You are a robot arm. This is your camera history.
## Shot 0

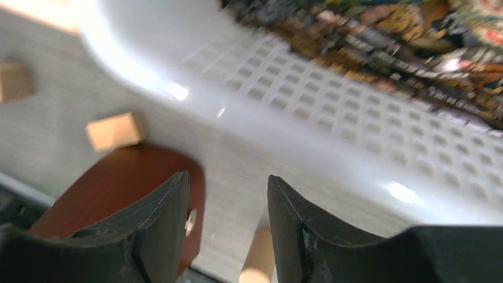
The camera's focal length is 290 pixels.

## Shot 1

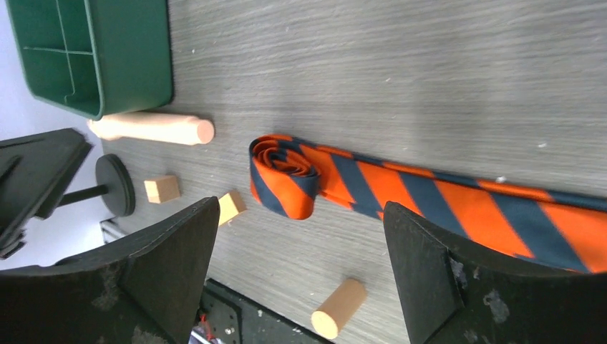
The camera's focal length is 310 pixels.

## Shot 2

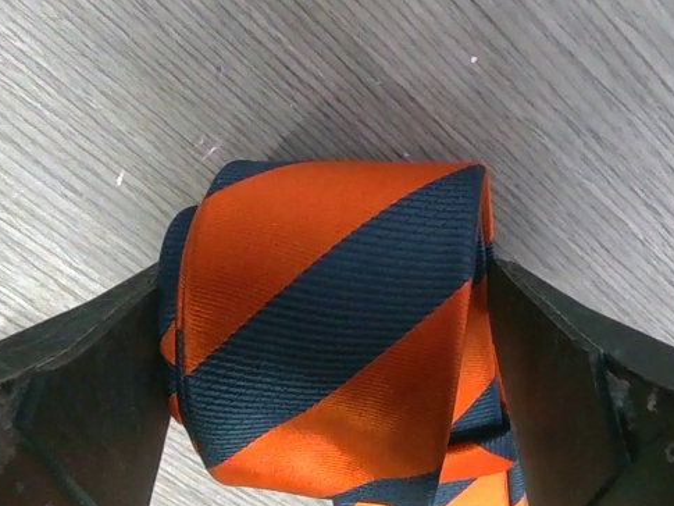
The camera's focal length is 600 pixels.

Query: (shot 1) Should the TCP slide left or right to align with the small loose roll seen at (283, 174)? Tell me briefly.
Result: Looks like left.
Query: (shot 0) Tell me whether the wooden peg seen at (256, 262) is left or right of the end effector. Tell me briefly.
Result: Confirmed: right.
